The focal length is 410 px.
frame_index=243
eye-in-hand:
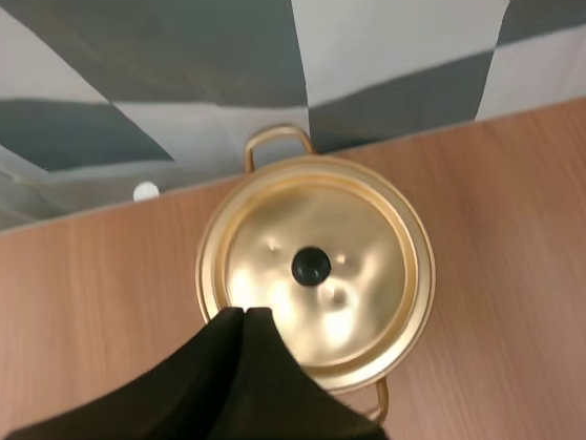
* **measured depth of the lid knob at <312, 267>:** 27 centimetres
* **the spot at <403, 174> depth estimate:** 38 centimetres
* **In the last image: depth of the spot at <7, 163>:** 45 centimetres
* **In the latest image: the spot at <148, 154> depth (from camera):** 44 centimetres
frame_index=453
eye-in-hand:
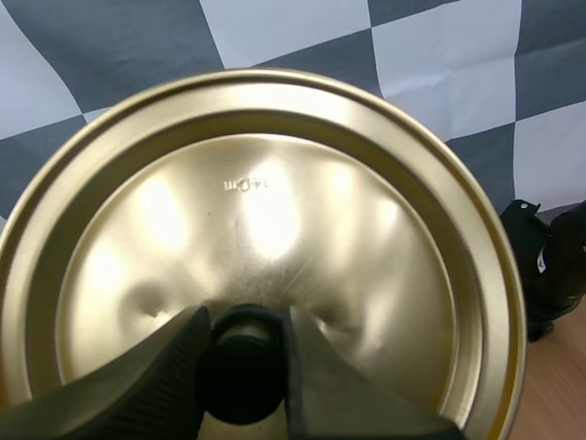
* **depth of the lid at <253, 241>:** 15 centimetres
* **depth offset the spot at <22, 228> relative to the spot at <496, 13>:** -28 centimetres
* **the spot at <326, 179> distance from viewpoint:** 15 centimetres
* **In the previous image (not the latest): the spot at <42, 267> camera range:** 39 centimetres
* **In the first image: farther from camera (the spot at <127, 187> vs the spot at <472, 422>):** the spot at <127, 187>
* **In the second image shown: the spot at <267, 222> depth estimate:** 15 centimetres
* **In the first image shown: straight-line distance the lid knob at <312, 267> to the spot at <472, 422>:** 20 centimetres
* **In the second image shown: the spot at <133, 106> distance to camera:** 15 centimetres
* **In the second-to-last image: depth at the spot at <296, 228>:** 30 centimetres
